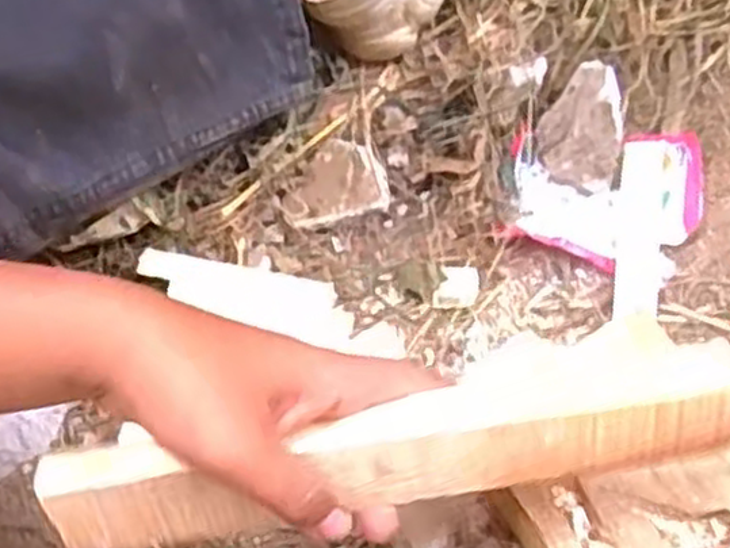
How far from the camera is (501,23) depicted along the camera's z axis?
69.3 cm

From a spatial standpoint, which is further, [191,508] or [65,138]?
[65,138]

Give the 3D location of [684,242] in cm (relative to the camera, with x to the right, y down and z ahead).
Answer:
(22.0, -2.1, 64.9)

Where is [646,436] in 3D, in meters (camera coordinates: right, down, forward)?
(0.118, 0.068, 0.393)

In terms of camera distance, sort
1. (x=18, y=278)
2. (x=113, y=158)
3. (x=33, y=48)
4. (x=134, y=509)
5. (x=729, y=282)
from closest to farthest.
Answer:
(x=18, y=278) → (x=134, y=509) → (x=33, y=48) → (x=113, y=158) → (x=729, y=282)

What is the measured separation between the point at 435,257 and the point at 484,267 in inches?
1.52

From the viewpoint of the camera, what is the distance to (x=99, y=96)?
21.30 inches

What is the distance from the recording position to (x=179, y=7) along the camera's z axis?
57.4cm

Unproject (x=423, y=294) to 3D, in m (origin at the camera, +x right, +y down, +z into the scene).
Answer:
(0.040, 0.014, 0.643)

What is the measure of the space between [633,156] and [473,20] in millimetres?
151

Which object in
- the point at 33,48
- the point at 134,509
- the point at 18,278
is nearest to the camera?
the point at 18,278

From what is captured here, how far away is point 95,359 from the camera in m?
0.351

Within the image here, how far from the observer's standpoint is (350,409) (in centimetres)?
38.8

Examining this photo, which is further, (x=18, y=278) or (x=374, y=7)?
(x=374, y=7)

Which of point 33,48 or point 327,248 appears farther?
point 327,248

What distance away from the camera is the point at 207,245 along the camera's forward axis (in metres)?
0.653

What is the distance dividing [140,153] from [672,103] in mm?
377

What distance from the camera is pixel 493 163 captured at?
25.67 inches

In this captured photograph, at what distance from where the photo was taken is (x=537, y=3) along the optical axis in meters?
0.692

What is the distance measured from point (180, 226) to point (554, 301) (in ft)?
0.854

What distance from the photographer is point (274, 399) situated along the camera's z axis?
36.8 cm

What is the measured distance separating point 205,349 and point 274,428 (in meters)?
0.041

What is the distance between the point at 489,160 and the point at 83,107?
0.270 meters
